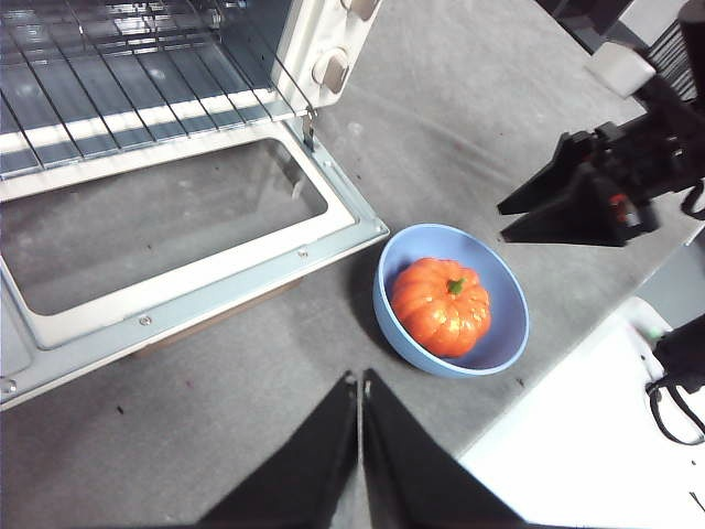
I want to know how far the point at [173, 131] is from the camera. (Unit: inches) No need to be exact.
Approximately 16 in
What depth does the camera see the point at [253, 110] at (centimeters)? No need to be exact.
Approximately 45 cm
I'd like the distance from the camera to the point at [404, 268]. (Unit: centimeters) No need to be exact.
Approximately 44 cm
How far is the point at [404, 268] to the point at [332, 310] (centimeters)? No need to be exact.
Approximately 8 cm
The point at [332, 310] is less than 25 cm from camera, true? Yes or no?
No
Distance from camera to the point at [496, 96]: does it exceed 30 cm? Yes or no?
Yes
